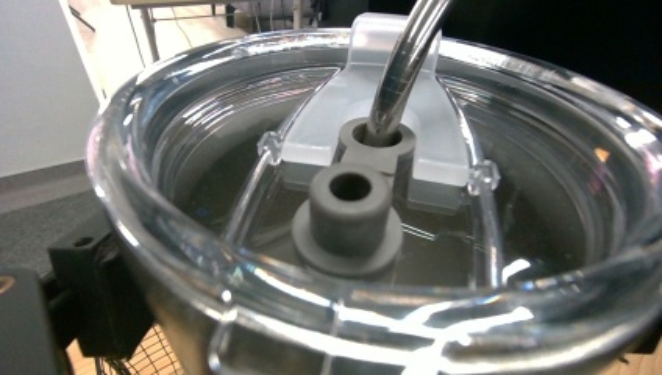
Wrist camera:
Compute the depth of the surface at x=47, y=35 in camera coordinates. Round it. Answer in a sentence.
The camera sees the surface at x=47, y=35 at a depth of 4 feet.

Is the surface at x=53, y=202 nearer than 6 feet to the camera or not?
yes

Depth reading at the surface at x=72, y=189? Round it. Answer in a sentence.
The camera is separated from the surface at x=72, y=189 by 5 feet.

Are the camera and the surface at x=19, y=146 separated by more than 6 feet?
no

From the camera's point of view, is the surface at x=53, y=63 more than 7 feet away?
no

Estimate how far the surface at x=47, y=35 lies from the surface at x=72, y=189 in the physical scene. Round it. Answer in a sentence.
The segment joining the surface at x=72, y=189 and the surface at x=47, y=35 has a length of 2 feet.

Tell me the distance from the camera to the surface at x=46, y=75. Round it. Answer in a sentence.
Along the camera's viewing axis, the surface at x=46, y=75 is 4 feet out.

